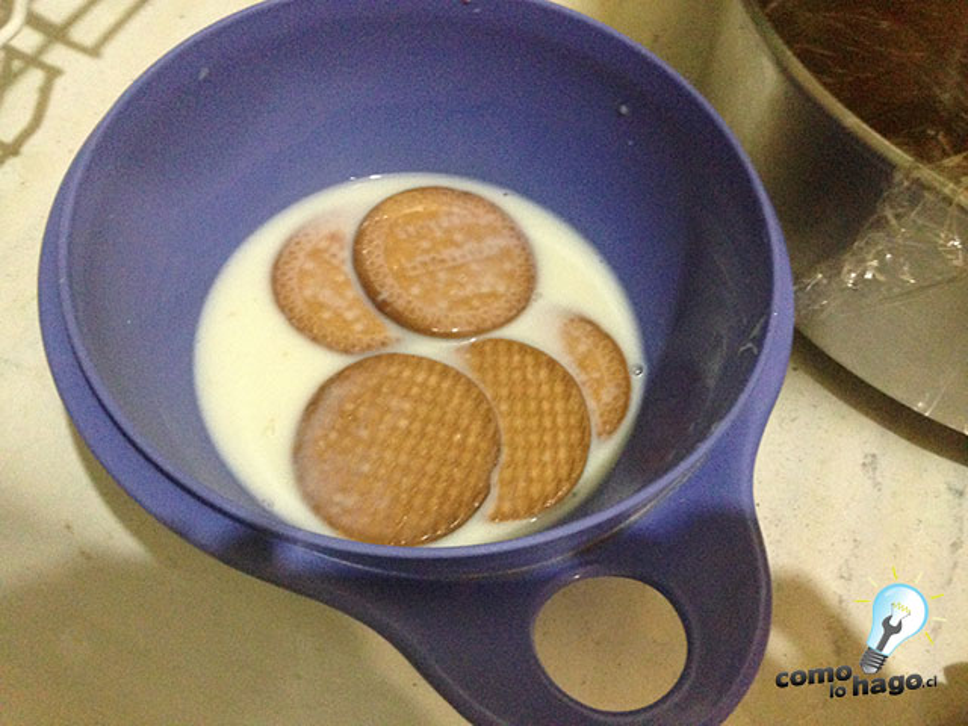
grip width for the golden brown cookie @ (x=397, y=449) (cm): 6.3
